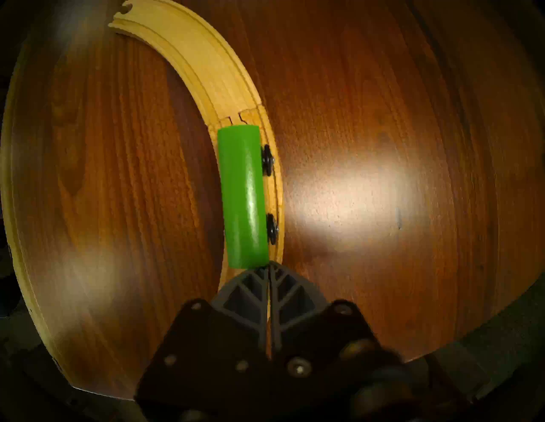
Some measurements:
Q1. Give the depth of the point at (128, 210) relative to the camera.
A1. Roughly 150mm

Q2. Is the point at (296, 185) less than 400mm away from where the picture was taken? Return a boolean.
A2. True

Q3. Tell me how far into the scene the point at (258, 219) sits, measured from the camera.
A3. Roughly 110mm

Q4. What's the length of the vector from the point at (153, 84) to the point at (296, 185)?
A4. Roughly 133mm

